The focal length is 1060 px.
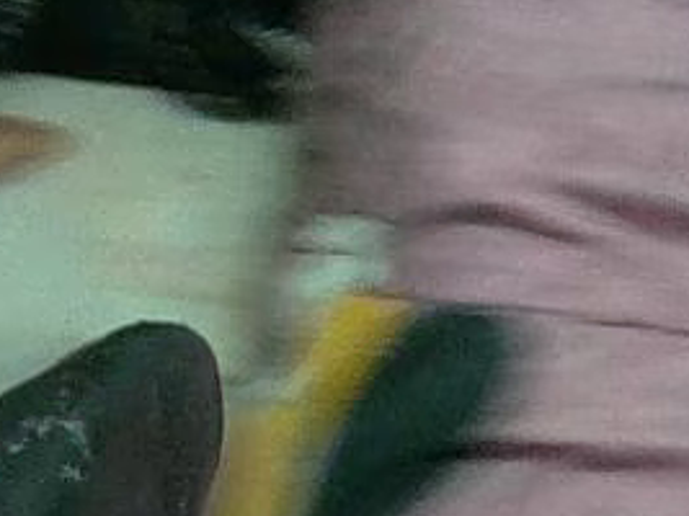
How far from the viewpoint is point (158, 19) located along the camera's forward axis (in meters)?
1.05

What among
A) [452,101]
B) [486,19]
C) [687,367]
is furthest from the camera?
[486,19]

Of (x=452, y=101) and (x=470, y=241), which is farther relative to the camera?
(x=452, y=101)

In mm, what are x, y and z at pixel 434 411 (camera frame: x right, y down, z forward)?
(30, 51, 345)

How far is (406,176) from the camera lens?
1.443 ft

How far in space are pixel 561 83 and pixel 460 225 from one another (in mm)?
104

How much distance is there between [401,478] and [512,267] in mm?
97

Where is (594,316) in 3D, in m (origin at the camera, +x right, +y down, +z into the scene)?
(0.090, 0.021, 0.368)

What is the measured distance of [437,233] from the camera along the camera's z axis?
413 millimetres

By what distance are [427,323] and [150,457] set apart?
11.80 inches

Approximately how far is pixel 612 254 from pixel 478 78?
124mm

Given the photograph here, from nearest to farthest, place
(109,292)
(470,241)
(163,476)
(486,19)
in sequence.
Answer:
(163,476), (470,241), (486,19), (109,292)

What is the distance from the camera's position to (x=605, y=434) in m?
0.32

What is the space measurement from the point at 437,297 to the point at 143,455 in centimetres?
31.2

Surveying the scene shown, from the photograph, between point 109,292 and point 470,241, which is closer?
point 470,241

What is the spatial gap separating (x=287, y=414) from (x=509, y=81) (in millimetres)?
180

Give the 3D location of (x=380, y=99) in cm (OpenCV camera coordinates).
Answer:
(1.8, -7.4, 50.1)

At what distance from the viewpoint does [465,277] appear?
15.44 inches

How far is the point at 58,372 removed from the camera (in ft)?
0.28

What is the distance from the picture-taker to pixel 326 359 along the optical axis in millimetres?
413

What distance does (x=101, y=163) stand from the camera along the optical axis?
104.7 centimetres

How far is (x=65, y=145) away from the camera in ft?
3.46
